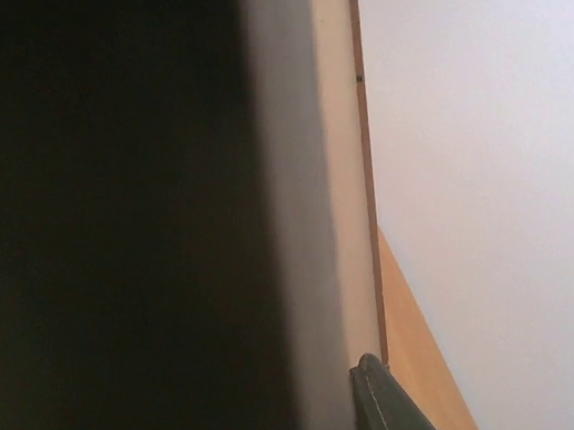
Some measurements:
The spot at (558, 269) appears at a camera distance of 0.547 m.
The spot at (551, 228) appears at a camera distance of 0.536 m.
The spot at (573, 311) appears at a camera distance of 0.554 m.
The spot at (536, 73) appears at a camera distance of 0.491 m.
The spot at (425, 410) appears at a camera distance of 0.545 m.
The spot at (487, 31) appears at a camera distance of 0.501 m.
